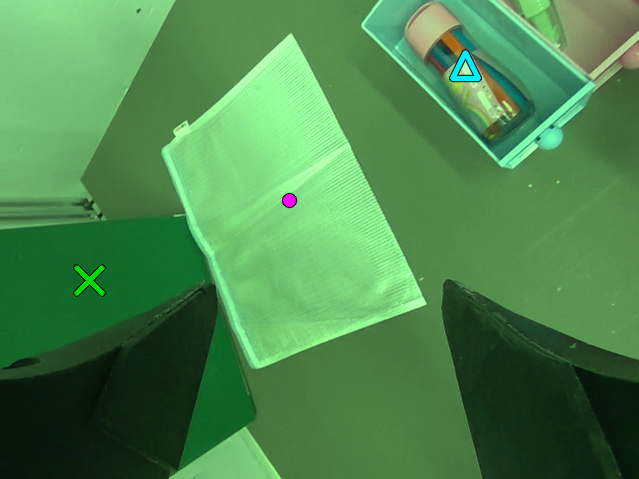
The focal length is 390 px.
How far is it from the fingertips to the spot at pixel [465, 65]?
25.5 cm
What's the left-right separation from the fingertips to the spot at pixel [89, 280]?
left: 24.5 cm
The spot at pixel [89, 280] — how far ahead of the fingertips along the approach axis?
14.2 cm
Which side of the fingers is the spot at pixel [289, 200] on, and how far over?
left: 4.3 cm
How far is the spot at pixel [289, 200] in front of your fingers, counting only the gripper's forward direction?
24.6 cm
